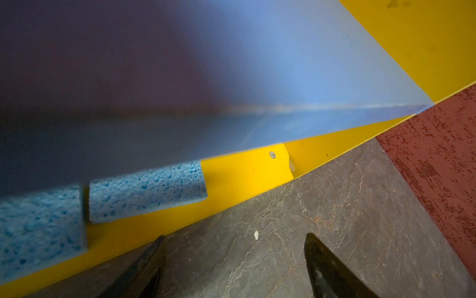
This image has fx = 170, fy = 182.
Guess how far the blue sponge near 154,189 is from the lens. Measure in cm. A rough figure will do. Digits only.
12
Is the blue sponge near 154,189 left or right of the gripper, and by how much in cm? A rough figure will do.
left by 6
